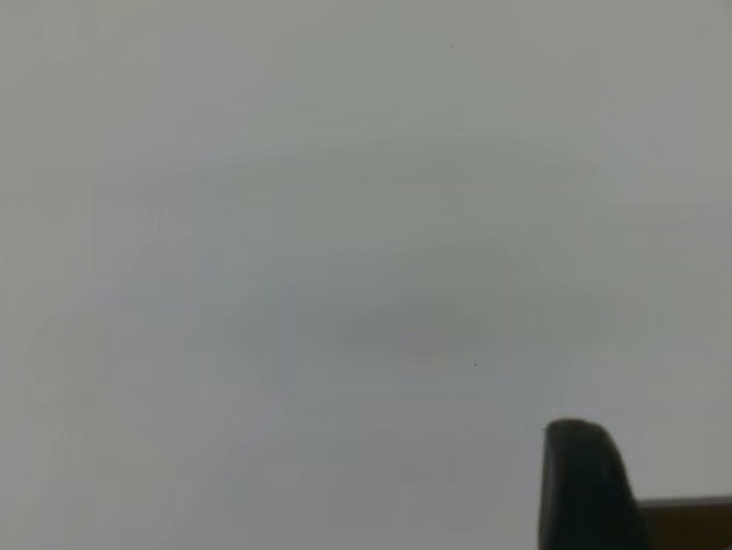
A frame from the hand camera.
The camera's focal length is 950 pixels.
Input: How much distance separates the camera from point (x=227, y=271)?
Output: 50.6 centimetres
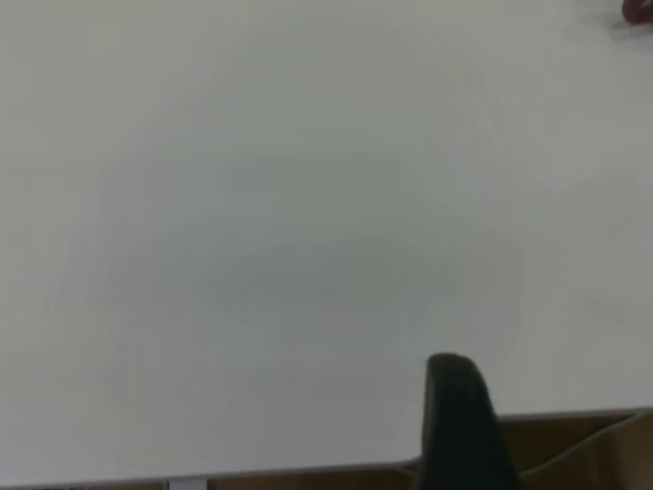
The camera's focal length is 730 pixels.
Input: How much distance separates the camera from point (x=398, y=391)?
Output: 45.7 centimetres
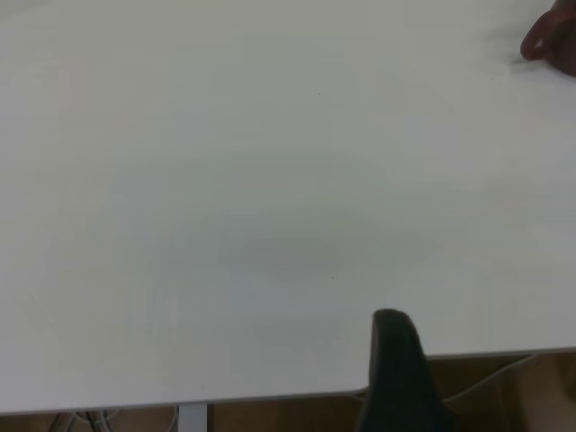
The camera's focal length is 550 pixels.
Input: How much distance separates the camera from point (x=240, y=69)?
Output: 57.8 centimetres
